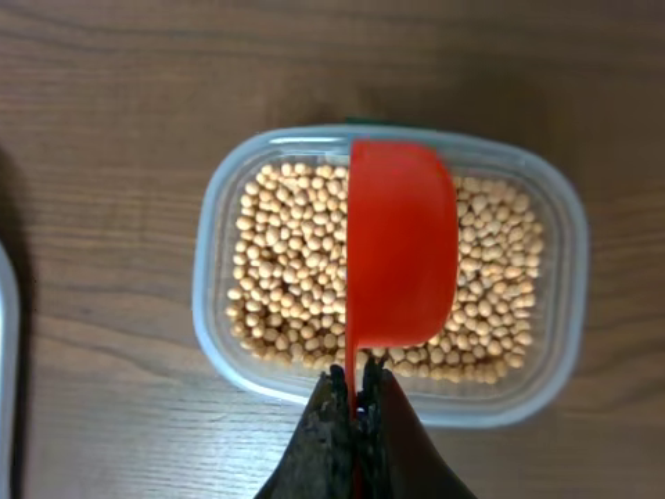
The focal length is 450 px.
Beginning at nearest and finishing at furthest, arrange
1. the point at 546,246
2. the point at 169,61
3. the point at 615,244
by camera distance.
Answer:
the point at 546,246, the point at 615,244, the point at 169,61

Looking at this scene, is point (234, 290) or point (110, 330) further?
point (110, 330)

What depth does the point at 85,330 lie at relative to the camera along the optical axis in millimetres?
277

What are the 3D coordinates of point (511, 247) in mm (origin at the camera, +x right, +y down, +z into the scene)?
(80, -1, 199)

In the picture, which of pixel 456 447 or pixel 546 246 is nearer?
pixel 546 246

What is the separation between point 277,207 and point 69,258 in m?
0.155

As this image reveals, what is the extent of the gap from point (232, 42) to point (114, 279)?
159 millimetres

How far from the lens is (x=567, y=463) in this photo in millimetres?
244

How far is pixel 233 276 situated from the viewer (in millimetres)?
202

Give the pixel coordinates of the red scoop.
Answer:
(399, 243)

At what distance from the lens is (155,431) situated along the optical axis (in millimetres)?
272

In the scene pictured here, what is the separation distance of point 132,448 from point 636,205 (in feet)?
1.062

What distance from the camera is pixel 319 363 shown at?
20.1 cm

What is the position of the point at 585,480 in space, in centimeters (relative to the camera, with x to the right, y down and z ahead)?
(14.0, 12.7, 24.3)

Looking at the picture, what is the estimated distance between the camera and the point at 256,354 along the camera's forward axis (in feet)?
0.649

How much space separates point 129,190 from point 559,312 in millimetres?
242

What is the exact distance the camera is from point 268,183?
0.203m

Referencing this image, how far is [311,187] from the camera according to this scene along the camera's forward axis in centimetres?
20.7
